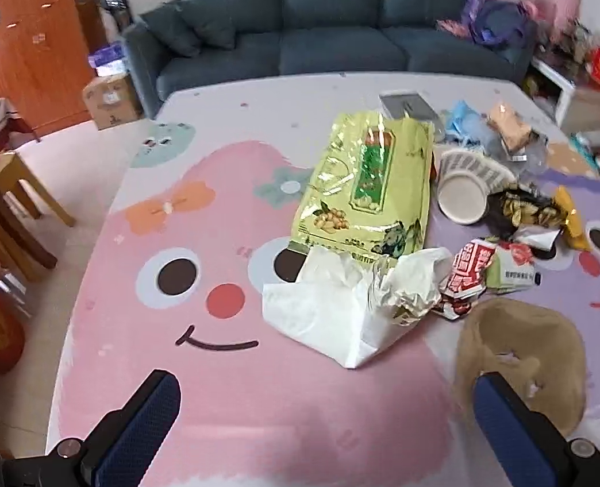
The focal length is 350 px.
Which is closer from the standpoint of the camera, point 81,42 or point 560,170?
point 560,170

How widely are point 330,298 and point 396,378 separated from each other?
0.249 feet

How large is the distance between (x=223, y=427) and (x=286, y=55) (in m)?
1.583

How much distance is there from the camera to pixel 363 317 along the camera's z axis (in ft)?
0.704

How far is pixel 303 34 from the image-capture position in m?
1.671

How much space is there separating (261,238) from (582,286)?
320 millimetres

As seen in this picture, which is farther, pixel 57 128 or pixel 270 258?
pixel 57 128

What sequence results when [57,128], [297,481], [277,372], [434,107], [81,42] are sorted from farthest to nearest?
1. [57,128]
2. [81,42]
3. [434,107]
4. [277,372]
5. [297,481]

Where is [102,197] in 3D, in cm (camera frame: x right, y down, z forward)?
(-99.4, -24.3, 157.1)

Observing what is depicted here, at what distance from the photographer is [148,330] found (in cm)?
27.9

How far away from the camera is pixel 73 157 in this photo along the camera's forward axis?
1908 mm

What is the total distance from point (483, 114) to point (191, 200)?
0.439 metres

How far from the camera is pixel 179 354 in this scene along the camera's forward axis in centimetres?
26.2

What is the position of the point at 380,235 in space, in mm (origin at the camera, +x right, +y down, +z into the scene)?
(67, -7, 290)

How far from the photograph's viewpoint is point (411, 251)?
0.942 feet

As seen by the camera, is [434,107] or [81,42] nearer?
[434,107]

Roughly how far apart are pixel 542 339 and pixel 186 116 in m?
0.547

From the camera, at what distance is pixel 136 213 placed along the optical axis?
379 millimetres

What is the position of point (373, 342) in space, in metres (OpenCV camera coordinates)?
(0.045, 0.061, 0.210)

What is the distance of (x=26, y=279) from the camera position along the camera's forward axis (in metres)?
1.243

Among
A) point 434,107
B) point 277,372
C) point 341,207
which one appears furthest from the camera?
point 434,107

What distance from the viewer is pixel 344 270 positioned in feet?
0.834

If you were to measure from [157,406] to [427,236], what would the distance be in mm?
282
